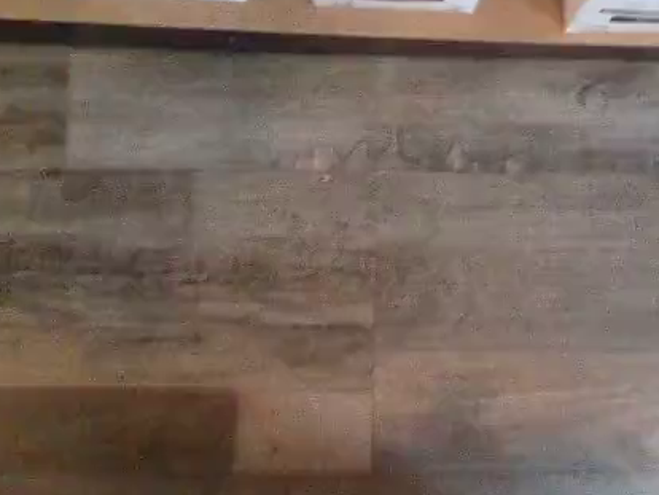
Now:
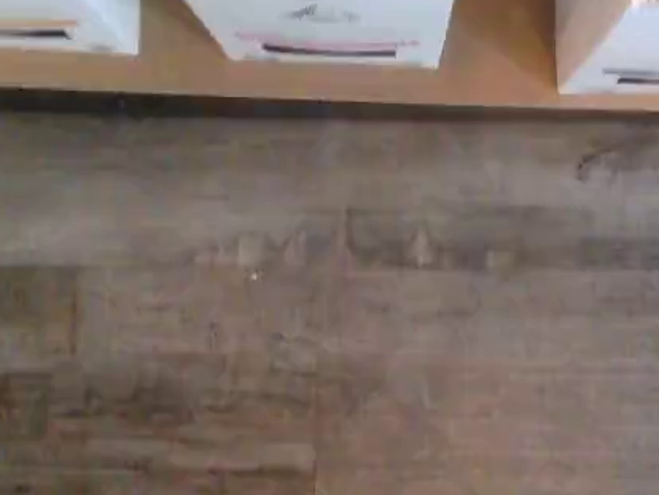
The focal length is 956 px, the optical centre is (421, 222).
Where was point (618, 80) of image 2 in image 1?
[611, 19]
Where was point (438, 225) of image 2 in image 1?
[469, 138]
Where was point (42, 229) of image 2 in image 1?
[162, 140]
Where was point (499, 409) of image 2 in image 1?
[516, 281]
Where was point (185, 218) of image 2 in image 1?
[272, 132]
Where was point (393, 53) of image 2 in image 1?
out of view
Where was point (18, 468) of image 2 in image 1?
[146, 323]
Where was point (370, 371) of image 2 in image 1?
[416, 251]
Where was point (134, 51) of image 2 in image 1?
out of view
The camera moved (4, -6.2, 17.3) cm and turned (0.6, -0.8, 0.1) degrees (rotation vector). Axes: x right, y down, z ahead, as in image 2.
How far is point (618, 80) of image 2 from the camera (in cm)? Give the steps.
Same point in image 1: (611, 19)
Lens distortion: small
Without the rotation = (611, 19) rotated by (-0.6, 0.8, -0.1) degrees = (624, 29)
Shift in y = 29 - 80 = -51 px
Pixels from centre = 29 - 222 = -193 px
Depth = (focal length × move down - pixels from centre × move ahead) / shift = (956 × (-6.2) - (-193) × 17.3) / (-51) = (-5927.2 - (-3338.9)) / (-51) = -2588.3 / (-51) = 50.8 cm
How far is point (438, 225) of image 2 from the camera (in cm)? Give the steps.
Same point in image 1: (469, 138)
Lens distortion: small
Without the rotation = (469, 138) rotated by (-0.6, 0.8, -0.1) degrees = (482, 148)
Shift in y = 148 - 225 = -77 px
Pixels from centre = 148 - 222 = -74 px
Depth = (focal length × move down - pixels from centre × move ahead) / shift = (956 × (-6.2) - (-74) × 17.3) / (-77) = (-5927.2 - (-1280.2)) / (-77) = -4647 / (-77) = 60.4 cm
